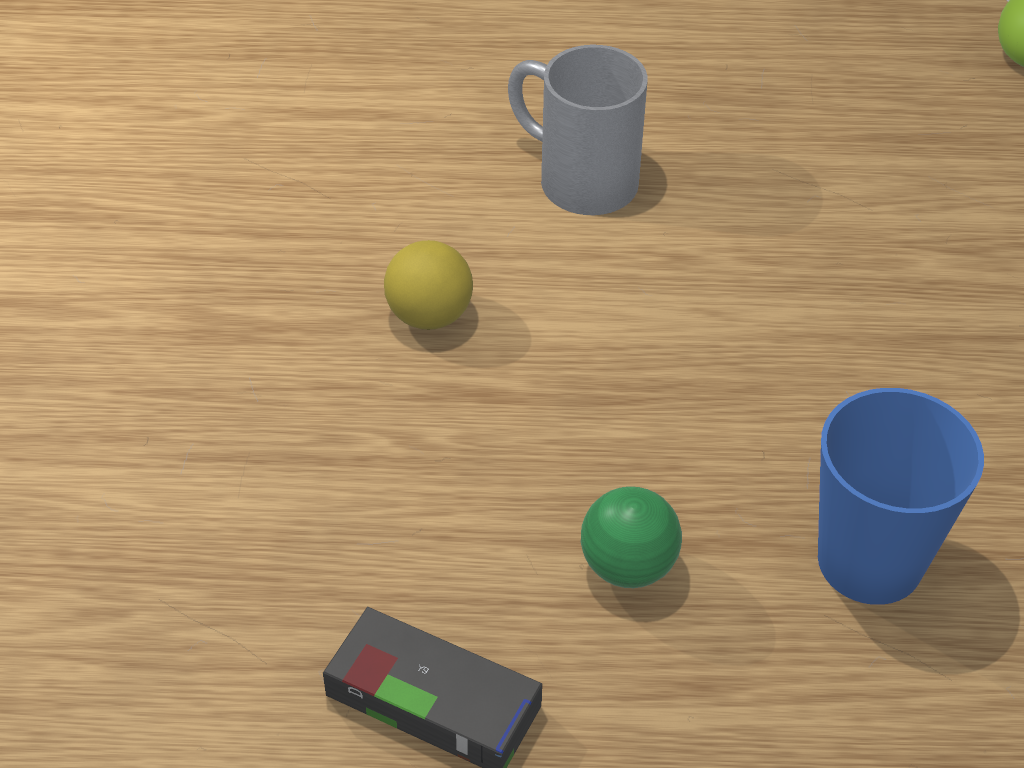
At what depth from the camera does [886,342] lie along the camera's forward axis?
1.09 meters

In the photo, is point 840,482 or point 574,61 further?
point 574,61

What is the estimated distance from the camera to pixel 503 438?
1.04 m

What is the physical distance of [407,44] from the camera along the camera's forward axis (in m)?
1.29

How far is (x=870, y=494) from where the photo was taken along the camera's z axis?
3.218ft

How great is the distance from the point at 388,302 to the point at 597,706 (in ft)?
0.99

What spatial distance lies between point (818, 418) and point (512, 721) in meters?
0.30

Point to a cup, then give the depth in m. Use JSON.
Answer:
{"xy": [895, 470], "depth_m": 0.965}

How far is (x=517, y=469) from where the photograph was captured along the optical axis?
3.353 ft

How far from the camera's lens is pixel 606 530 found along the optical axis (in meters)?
0.93

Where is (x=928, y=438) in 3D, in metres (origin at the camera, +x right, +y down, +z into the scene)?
(0.230, 0.030, 0.940)

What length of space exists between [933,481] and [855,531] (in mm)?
73

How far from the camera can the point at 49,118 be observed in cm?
123.2

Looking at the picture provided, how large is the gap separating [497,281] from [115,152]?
300 millimetres

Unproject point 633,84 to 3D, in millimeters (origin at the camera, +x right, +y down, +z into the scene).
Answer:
(82, -202, 1147)

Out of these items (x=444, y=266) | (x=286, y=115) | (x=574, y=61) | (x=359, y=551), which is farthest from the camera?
(x=286, y=115)

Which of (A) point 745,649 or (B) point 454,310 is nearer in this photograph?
(A) point 745,649

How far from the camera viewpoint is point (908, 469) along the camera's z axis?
3.152ft

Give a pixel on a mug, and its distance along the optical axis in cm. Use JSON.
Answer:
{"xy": [586, 137], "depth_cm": 111.7}
